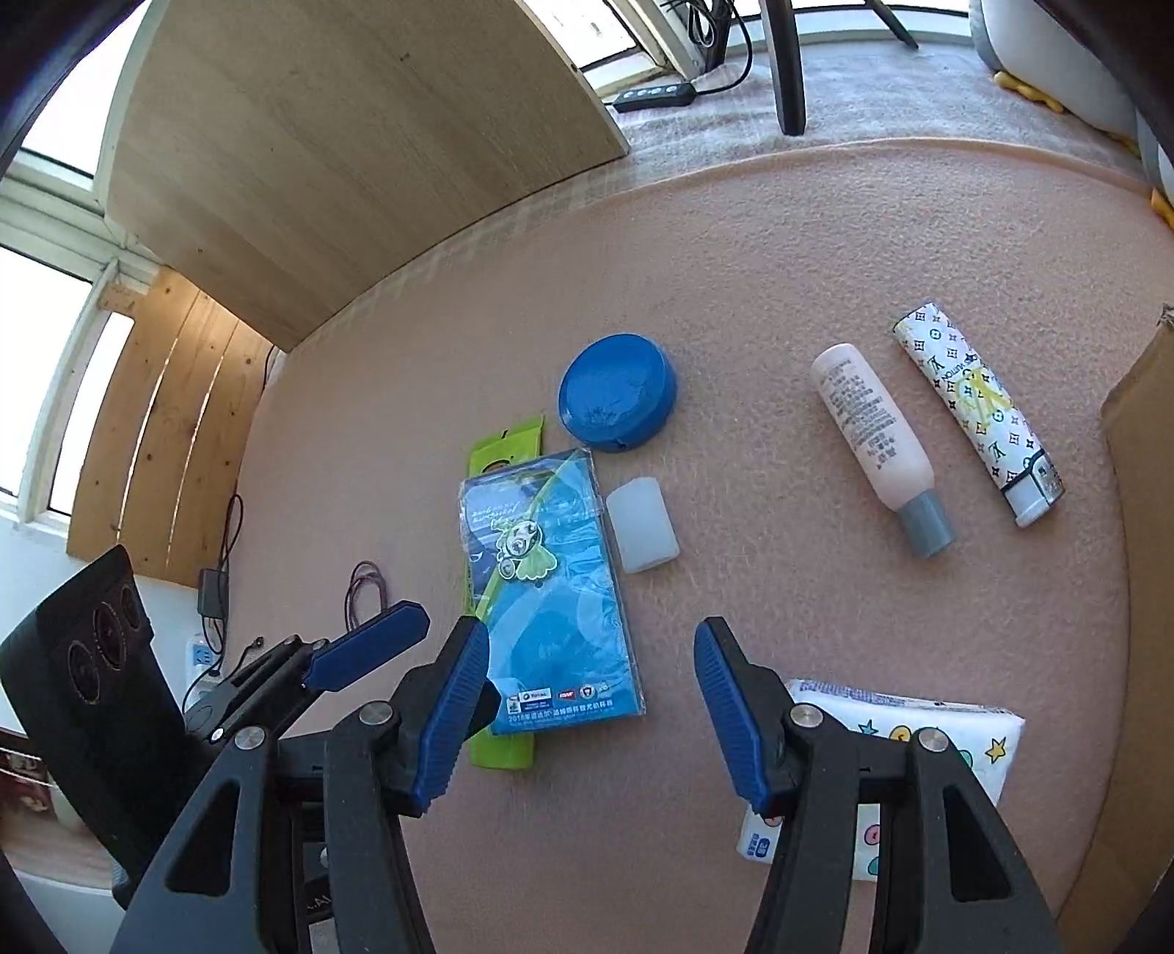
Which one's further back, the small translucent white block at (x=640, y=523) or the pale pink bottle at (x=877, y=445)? small translucent white block
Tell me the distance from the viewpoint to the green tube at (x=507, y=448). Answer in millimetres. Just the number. 212
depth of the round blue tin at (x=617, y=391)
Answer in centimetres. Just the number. 17.5
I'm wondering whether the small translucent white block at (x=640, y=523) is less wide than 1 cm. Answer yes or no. No.
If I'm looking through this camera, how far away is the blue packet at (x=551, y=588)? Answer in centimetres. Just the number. 16.8
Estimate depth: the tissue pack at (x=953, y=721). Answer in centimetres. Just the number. 7.9
